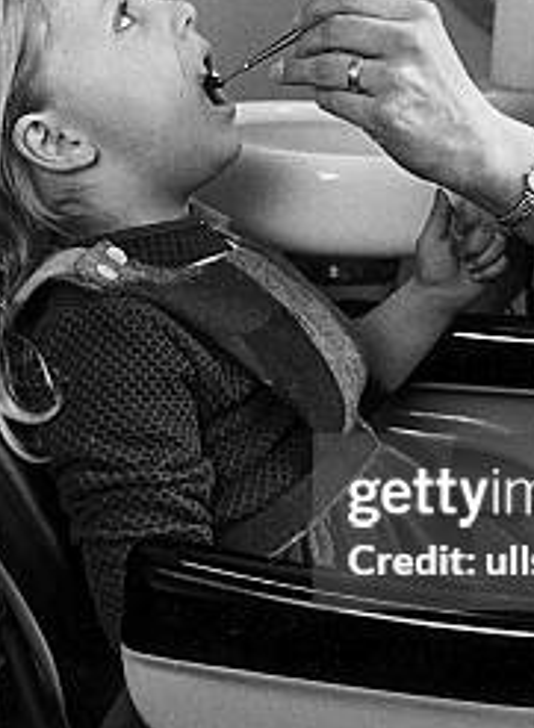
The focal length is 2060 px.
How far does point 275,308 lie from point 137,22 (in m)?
0.20

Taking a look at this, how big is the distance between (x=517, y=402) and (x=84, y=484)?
0.27 m

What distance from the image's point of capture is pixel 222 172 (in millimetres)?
1265

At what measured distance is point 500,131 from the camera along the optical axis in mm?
1146

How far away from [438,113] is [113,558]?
319mm

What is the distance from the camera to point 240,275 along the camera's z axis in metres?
1.27

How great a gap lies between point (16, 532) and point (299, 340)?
21cm

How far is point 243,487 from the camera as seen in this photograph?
4.07 ft

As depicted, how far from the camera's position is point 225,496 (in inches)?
48.8

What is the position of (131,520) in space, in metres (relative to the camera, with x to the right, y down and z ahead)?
(-0.08, 0.09, 1.21)

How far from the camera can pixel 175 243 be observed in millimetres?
1256

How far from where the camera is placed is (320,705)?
1.13m

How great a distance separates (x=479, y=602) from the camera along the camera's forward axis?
1220 mm

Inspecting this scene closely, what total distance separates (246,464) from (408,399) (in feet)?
0.39

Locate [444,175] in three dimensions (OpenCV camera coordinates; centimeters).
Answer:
(10, -11, 116)

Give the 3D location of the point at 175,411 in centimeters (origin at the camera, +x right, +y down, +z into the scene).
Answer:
(-5, 3, 123)

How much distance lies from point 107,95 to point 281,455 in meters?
0.24

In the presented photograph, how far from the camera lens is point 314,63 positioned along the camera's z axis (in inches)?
46.1
